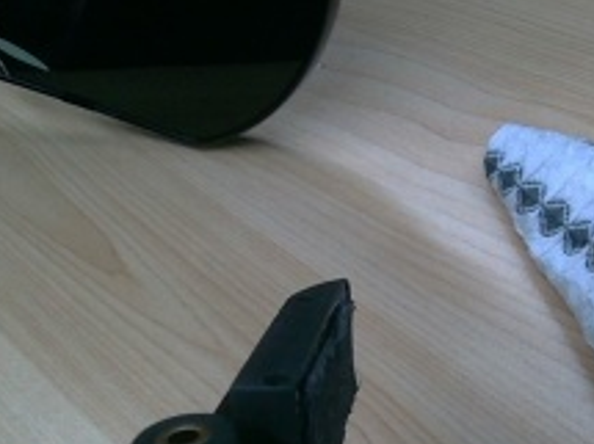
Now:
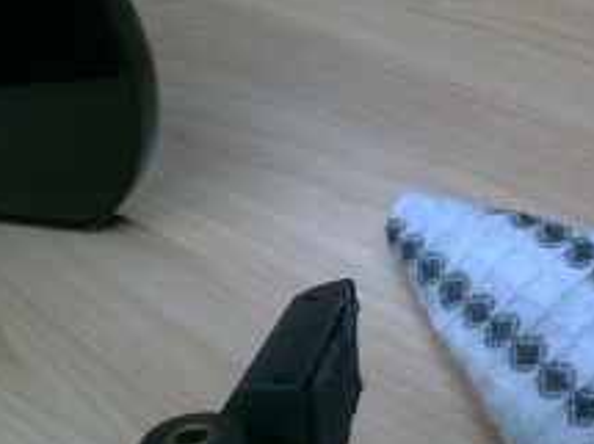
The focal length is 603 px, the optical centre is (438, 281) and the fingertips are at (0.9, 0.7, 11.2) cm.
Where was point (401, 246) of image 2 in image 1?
[501, 175]
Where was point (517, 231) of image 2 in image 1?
out of view
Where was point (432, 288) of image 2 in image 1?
[531, 215]
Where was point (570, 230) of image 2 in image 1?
out of view
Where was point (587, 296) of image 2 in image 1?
out of view
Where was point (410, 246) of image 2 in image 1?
[509, 175]
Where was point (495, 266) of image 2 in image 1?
out of view
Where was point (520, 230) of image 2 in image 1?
out of view
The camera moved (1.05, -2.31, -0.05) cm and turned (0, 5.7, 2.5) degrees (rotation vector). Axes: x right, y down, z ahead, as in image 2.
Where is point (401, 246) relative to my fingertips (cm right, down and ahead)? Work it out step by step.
Same point in image 1: (501, 175)
Lens distortion: small
With the camera's turn undone = (501, 175) rotated by (0, -5.7, -2.5) degrees = (436, 174)
Shift in y = 174 − 246 = -72 px
Pixels from centre = 174 − 281 = -107 px
Depth = (focal length × move down − pixels from centre × move ahead) ÷ shift = (603 × (-2.31) − (-107) × (-0.05)) ÷ (-72) = (-1392.93 − 5.35) ÷ (-72) = -1398.28 ÷ (-72) = 19.4 cm
Right of the camera = (x − centre x) × depth ÷ focal length = (401 − 438) × 19.4 ÷ 603 = -1.2 cm
Down from the camera = (y − centre y) × depth ÷ focal length = (246 − 281) × 19.4 ÷ 603 = -1.1 cm
Offset = (right, down, depth) − fingertips = (-1.2, -1.1, 19.4) − (0.9, 0.7, 11.2) = (-2.1, -1.8, 8.2) cm
If I closed now, would that point be between the fingertips? no
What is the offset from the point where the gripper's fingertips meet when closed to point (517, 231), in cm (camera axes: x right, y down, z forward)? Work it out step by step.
Same point in image 1: out of view, so can't triangulate
Depth ≈ 18.5 cm
Right of the camera = (x − centre x) × depth ÷ focal length = (517 − 438) × 18.5 ÷ 603 = 2.4 cm
Down from the camera = (y − centre y) × depth ÷ focal length = (231 − 281) × 18.5 ÷ 603 = -1.5 cm
Offset = (right, down, depth) − fingertips = (2.4, -1.5, 18.5) − (0.9, 0.7, 11.2) = (1.5, -2.2, 7.3) cm
If I closed now, would that point be between the fingertips? no
